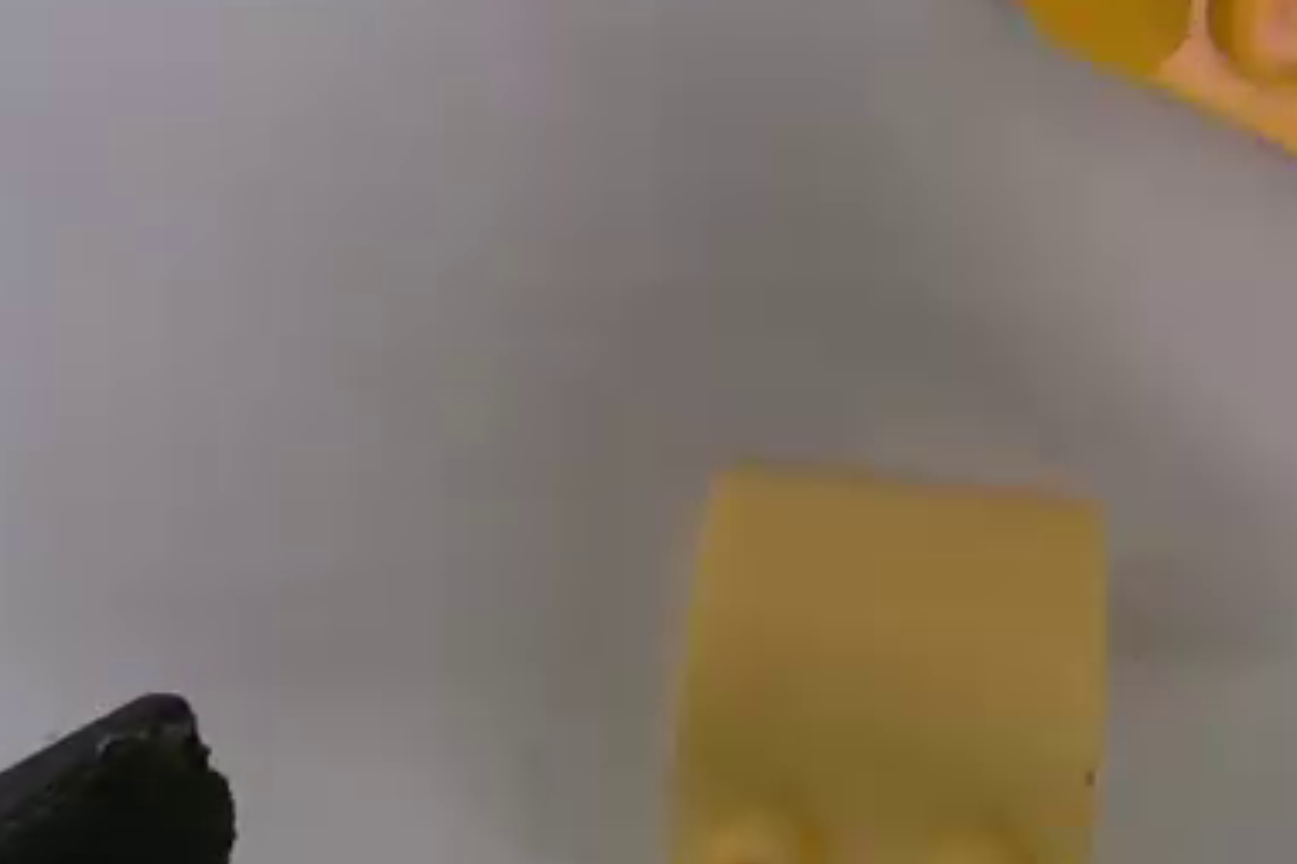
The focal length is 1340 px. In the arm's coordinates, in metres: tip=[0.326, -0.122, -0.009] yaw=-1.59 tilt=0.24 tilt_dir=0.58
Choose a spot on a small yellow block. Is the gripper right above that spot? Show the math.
Small yellow block: pixel (899, 640)
Spot straight below the gripper: (855, 776)
Offset right in the image ≈ 0.003 m
Offset up in the image ≈ 0.010 m
Image right, in the arm's axes = (cos(yaw), sin(yaw)) = (cos(-1.59), sin(-1.59)) = (-0.019, -1.000)
Image up, in the arm's axes = (-sin(yaw), cos(yaw)) = (1.000, -0.019)
Move = offset right * image right + offset up * image up = 0.003 * (-0.019, -1.000) + 0.010 * (1.000, -0.019) = (0.010, -0.003) m
Goal = tip + move = (0.326, -0.122) + (0.010, -0.003) = (0.336, -0.125) m
Length of the move = sqrt(0.010^2 + (-0.003)^2) = 0.010 m
Lined up (within 0.02 m)? 0.010 < 0.02, so yes
